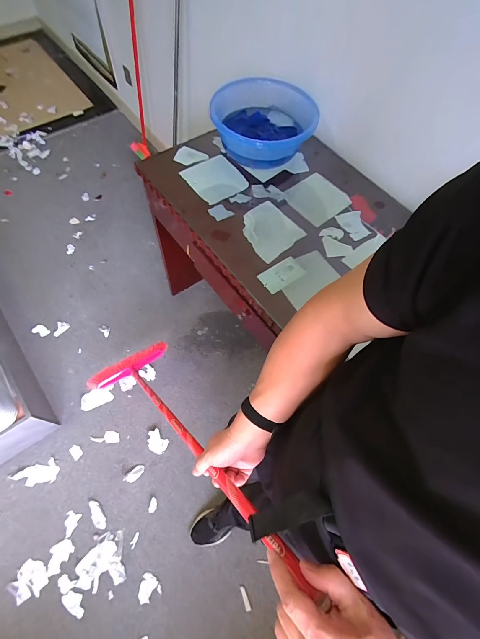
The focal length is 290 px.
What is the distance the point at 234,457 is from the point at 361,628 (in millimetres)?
255

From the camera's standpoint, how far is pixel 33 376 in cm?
129.9

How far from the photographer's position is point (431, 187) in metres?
0.87

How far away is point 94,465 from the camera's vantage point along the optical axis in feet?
3.81

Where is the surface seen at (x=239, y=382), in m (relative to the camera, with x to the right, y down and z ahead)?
(-0.008, 0.315, 1.400)

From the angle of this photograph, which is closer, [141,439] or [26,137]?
[141,439]

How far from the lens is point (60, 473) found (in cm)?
113.3

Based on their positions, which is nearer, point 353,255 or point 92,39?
point 353,255

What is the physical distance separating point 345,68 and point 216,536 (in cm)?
147.0

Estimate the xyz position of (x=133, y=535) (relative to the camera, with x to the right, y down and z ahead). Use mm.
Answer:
(-424, 857, 1043)

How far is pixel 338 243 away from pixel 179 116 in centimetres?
127.6

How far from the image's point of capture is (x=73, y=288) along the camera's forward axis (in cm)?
154.4

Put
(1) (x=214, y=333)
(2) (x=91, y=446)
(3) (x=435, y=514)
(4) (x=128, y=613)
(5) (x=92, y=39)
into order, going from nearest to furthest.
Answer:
(3) (x=435, y=514), (4) (x=128, y=613), (2) (x=91, y=446), (1) (x=214, y=333), (5) (x=92, y=39)

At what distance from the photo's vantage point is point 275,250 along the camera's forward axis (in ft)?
2.74

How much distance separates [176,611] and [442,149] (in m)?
1.64

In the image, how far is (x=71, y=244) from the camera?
171.3cm

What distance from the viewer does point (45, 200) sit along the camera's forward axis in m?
1.89

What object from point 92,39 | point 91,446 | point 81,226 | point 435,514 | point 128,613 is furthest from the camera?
point 92,39

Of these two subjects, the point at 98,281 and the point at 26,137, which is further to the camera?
the point at 26,137

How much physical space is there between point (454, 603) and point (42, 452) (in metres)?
1.47

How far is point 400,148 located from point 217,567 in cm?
151.2

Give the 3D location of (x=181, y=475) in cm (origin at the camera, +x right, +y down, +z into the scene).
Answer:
(-25.9, 68.6, 118.7)

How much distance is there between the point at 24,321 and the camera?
1.44m
